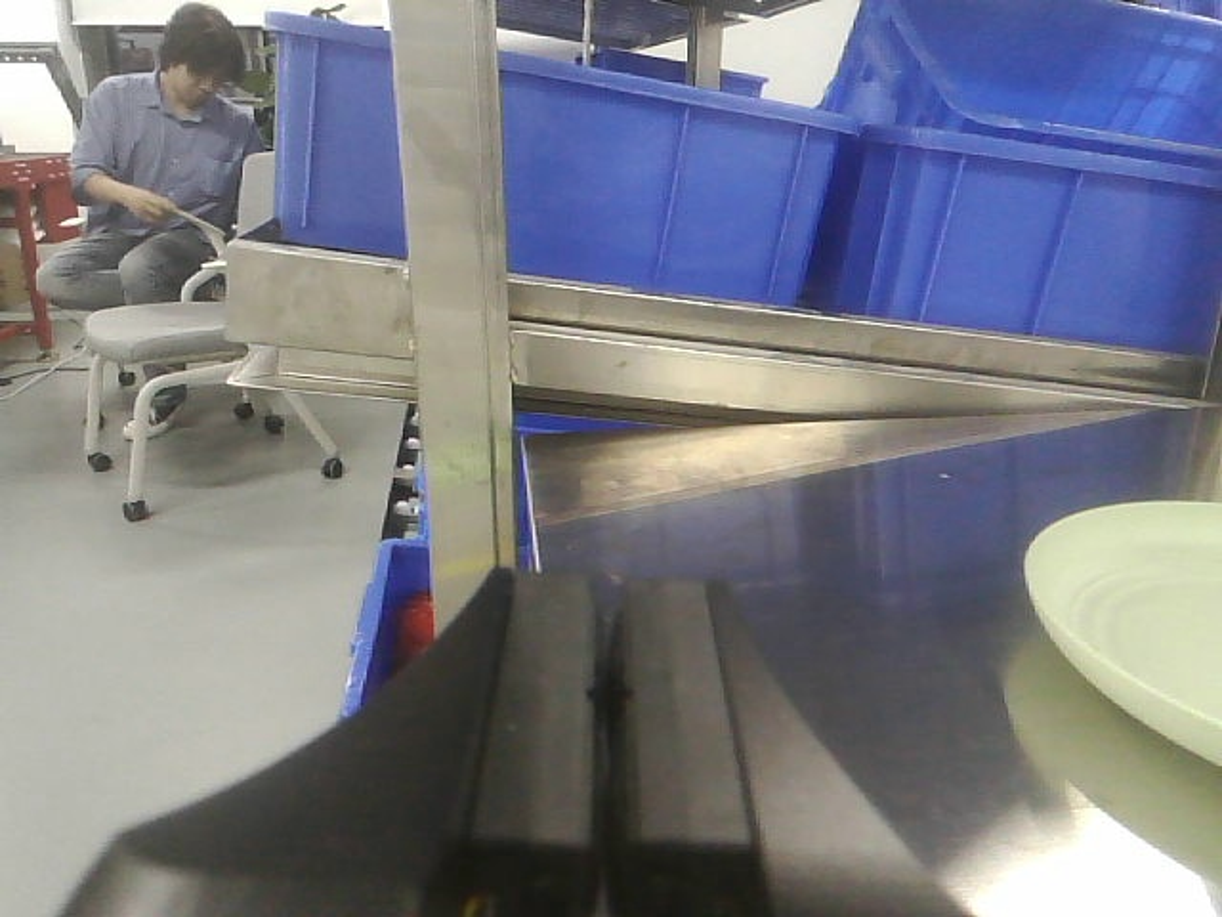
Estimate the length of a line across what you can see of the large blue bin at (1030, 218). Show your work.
True span ≈ 14.4 cm
Opposite edges: (1017, 332), (1039, 146)
Span in pixels = √((1039 − 1017)² + (332 − 146)²) = 187 px
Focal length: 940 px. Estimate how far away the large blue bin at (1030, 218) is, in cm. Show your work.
Depth = focal length × true span / span in pixels = 940 × 14.4 / 187 = 72.4 cm
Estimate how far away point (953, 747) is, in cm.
33.0
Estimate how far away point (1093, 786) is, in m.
0.32
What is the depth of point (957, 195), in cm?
73.3
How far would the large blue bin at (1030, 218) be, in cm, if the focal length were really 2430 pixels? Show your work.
Depth = focal length × true span / span in pixels = 2430 × 14.4 / 187 = 187.1 cm
